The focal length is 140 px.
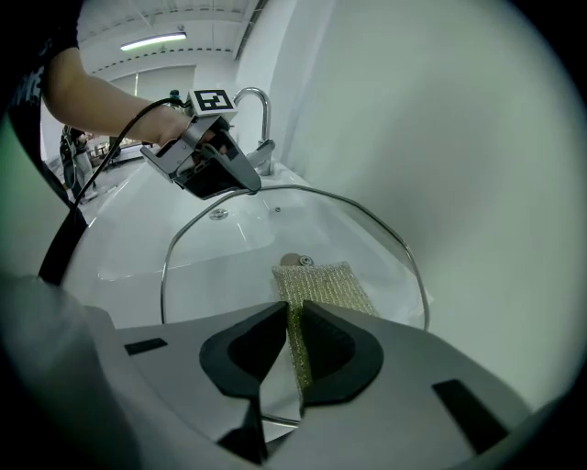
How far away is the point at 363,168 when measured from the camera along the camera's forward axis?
1.058 feet

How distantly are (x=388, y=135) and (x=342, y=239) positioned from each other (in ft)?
0.901

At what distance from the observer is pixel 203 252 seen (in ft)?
1.031

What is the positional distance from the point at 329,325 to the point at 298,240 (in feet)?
0.574

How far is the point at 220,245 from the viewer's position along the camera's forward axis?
0.345 meters

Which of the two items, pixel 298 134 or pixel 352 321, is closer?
pixel 352 321

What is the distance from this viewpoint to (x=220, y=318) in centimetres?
6.7

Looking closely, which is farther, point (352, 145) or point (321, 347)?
point (352, 145)

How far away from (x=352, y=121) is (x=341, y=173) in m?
0.161

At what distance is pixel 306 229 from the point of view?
0.265 m

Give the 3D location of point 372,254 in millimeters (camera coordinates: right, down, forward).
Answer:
(121, 33, 197)

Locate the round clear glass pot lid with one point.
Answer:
[229,265]

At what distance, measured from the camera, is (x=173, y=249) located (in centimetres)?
29.6

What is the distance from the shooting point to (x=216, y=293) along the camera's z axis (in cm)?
14.4

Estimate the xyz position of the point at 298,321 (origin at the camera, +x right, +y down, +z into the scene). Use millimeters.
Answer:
(3, 74, 104)

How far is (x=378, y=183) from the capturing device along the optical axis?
296mm

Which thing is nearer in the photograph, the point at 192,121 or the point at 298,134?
the point at 192,121

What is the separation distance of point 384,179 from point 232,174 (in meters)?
0.321
